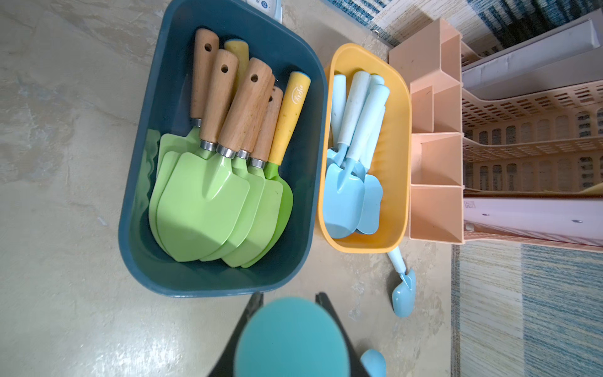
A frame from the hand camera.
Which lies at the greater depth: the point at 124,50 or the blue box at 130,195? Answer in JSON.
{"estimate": "point at 124,50"}
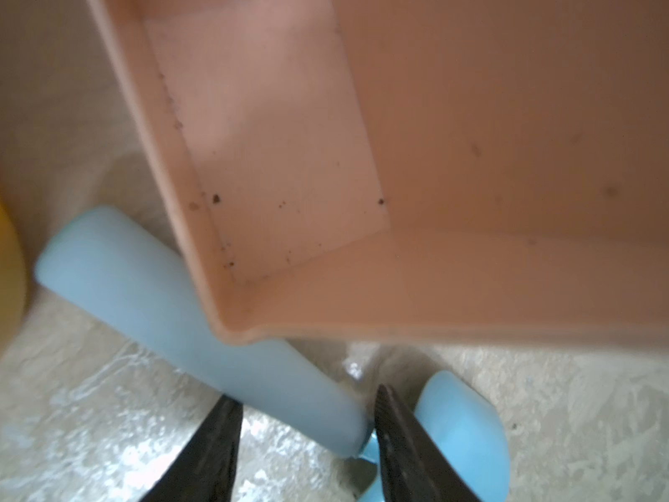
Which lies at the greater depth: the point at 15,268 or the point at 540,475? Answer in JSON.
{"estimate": "point at 540,475"}
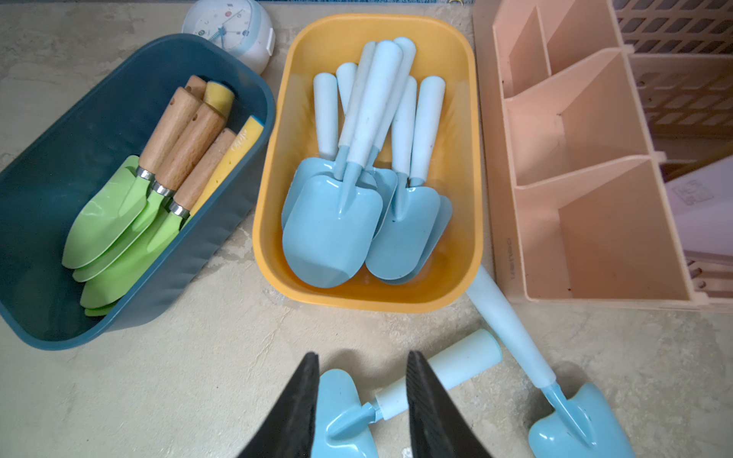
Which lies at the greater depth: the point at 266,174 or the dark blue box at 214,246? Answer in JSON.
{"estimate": "dark blue box at 214,246"}
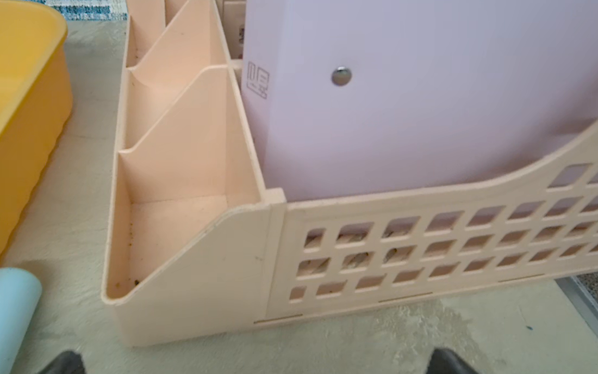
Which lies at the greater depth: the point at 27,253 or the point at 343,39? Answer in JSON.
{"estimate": "point at 27,253"}
